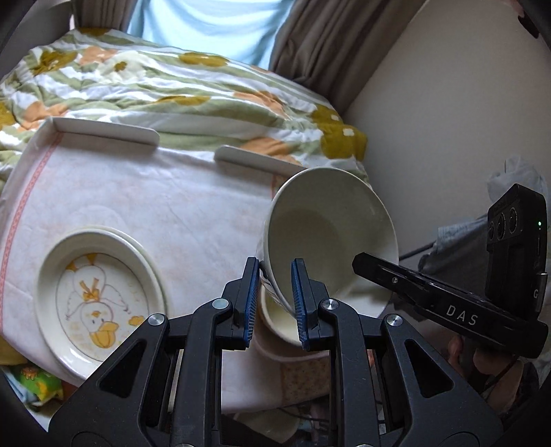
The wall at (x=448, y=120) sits 635 millimetres from the camera.
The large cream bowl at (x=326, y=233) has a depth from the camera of 185 millimetres.
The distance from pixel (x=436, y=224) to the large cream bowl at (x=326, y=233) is 779 millimetres.
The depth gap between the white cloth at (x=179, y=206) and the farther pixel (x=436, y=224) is 373 millimetres.
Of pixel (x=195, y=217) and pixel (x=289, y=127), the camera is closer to pixel (x=195, y=217).
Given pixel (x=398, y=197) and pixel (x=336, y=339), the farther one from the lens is pixel (x=398, y=197).
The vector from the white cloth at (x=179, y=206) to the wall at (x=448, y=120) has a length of 1037 millimetres.
